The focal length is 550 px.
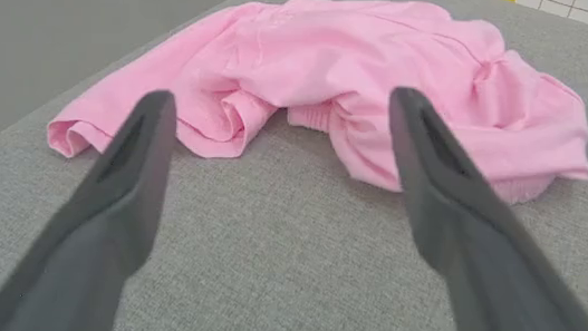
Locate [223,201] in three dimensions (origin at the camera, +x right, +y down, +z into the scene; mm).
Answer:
(-37, 17, 285)

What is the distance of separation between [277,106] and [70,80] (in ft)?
2.461

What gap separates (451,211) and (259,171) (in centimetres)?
22.2

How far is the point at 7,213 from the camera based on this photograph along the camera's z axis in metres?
0.283

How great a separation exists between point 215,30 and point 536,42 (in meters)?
0.255

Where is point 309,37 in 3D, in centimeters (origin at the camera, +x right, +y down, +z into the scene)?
(0.9, -7.5, 30.9)

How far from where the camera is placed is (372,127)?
0.268 meters

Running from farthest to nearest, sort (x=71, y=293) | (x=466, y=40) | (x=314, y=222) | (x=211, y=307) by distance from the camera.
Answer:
(x=466, y=40) → (x=314, y=222) → (x=211, y=307) → (x=71, y=293)

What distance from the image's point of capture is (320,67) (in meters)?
0.287

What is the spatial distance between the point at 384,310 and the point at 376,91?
0.341ft

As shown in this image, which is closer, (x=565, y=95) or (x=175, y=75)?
(x=565, y=95)

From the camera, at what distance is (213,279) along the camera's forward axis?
10.01 inches

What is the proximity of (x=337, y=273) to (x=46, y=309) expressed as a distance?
0.202m

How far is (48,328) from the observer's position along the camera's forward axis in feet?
0.212

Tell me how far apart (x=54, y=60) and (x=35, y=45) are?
7.6 centimetres

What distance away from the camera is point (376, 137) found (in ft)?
0.879

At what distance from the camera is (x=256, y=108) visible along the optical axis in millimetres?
305

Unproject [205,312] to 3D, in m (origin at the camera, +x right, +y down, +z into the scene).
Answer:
(-0.038, 0.061, 0.243)

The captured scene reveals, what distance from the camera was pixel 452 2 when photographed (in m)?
0.479

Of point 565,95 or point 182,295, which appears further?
point 565,95

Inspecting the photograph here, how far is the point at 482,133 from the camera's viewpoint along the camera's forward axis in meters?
0.267

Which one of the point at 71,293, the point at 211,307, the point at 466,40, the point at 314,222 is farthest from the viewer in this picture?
the point at 466,40

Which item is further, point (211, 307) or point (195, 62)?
point (195, 62)
